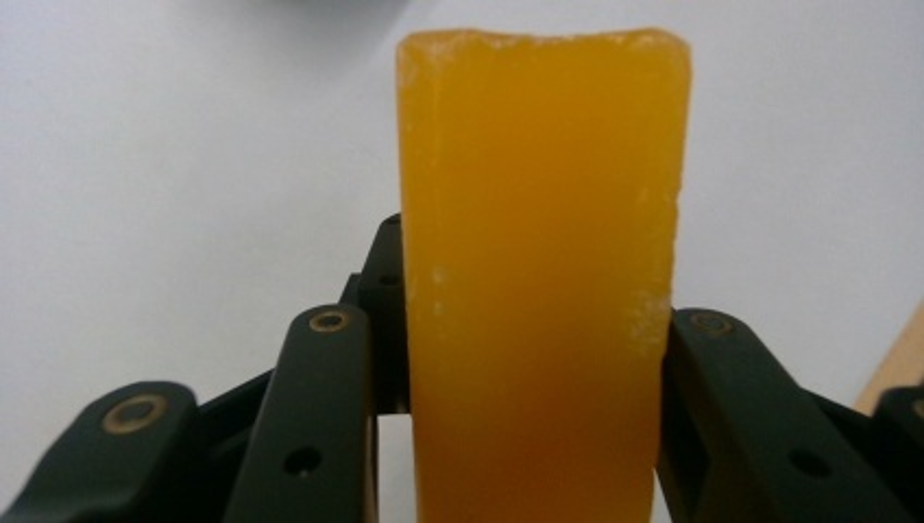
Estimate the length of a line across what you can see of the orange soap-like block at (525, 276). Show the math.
Actual size ≈ 3.8 cm
Edges: (406, 276), (670, 276)
Apparent size = 670 - 406 = 264 px
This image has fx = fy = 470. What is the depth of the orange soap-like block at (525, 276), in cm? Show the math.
Depth = focal length × actual size / apparent size = 470 × 3.8 / 264 = 6.8 cm
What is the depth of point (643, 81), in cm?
6.2
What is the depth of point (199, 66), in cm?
19.2
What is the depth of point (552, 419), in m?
0.07
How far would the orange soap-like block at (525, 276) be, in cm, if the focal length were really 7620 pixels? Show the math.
Depth = focal length × actual size / apparent size = 7620 × 3.8 / 264 = 109.7 cm
